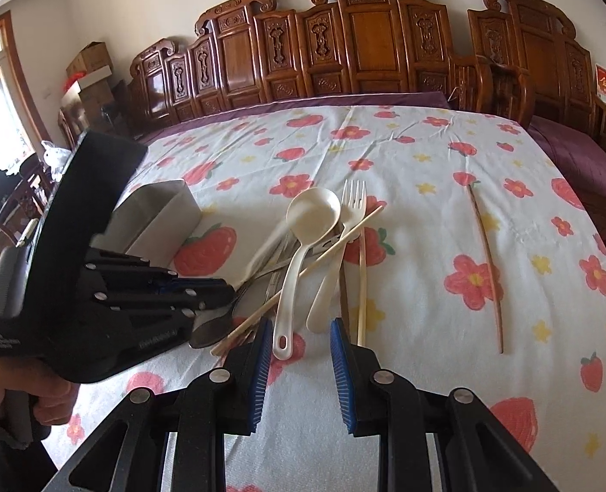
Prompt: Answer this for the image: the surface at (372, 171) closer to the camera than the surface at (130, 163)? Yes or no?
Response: no

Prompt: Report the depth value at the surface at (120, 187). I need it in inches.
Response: approximately 3.2 inches

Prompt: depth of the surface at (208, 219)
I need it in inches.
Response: approximately 12.8 inches

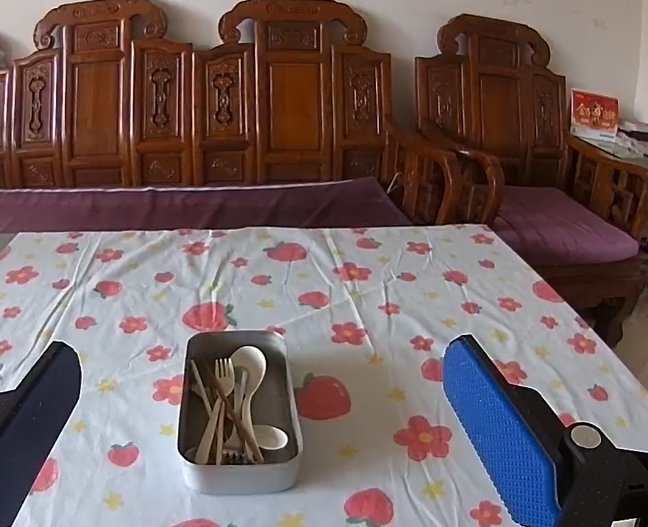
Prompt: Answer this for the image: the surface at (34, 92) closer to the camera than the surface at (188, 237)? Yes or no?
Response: no

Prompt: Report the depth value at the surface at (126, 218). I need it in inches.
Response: approximately 47.3 inches

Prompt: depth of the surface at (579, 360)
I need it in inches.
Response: approximately 24.1 inches

